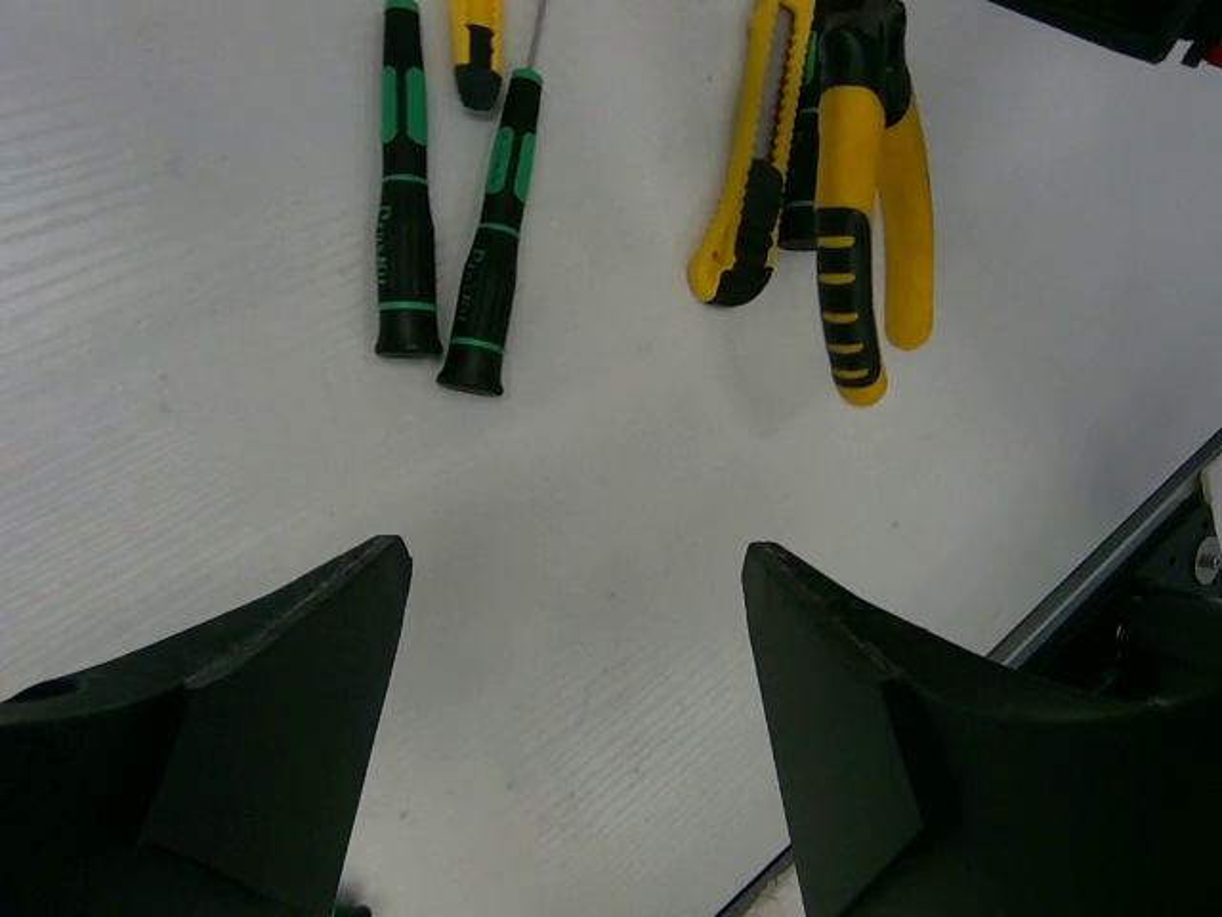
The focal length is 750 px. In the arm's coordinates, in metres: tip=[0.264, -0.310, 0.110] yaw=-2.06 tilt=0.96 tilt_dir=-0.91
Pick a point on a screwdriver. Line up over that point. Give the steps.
Screwdriver: pixel (489, 276)
Spot straight below the gripper: (438, 516)
Gap right in the image ≈ 0.010 m
Gap up in the image ≈ 0.070 m
Image right, in the arm's axes = (cos(yaw), sin(yaw)) = (cos(-2.06), sin(-2.06)) = (-0.470, -0.883)
Image up, in the arm's axes = (-sin(yaw), cos(yaw)) = (0.883, -0.470)
Move = gap right × image right + gap up × image up = 0.010 × (-0.470, -0.883) + 0.070 × (0.883, -0.470) = (0.057, -0.042) m
Goal = tip + move = (0.264, -0.310) + (0.057, -0.042) = (0.321, -0.352) m
Distance to move = √(0.057² + (-0.042)²) = 0.071 m
Lined up already (within 0.02 m)? 0.071 ≥ 0.02, so no
